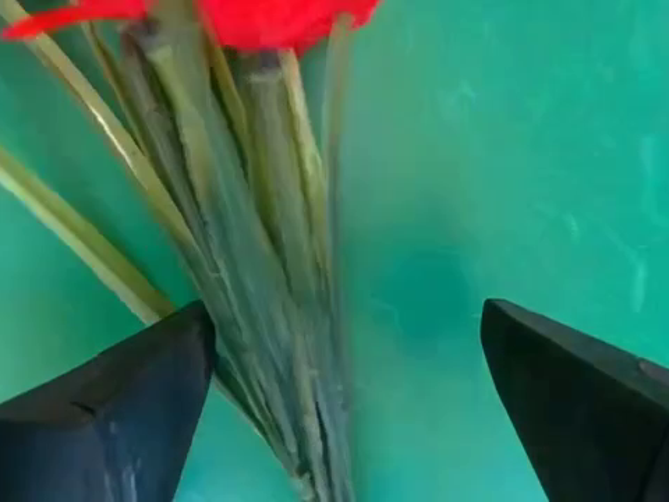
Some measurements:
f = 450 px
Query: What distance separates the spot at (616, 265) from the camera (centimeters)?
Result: 13.0 centimeters
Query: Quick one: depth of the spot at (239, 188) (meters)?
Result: 0.100 meters
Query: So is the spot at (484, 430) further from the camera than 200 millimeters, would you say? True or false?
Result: false
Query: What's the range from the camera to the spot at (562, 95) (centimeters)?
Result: 12.0 centimeters
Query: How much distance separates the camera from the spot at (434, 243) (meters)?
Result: 0.120 meters
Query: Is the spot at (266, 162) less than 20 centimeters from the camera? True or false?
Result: true
